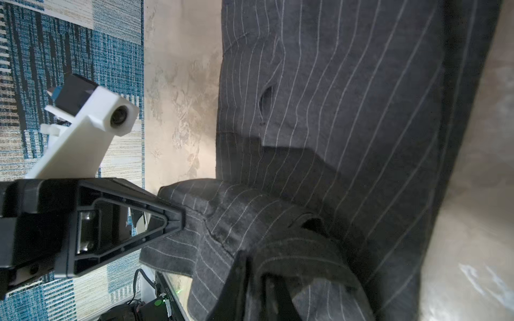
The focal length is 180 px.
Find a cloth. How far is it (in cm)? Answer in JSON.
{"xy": [348, 81], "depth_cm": 11.2}
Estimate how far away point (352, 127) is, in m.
0.113
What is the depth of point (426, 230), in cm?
9.8
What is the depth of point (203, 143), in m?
0.291
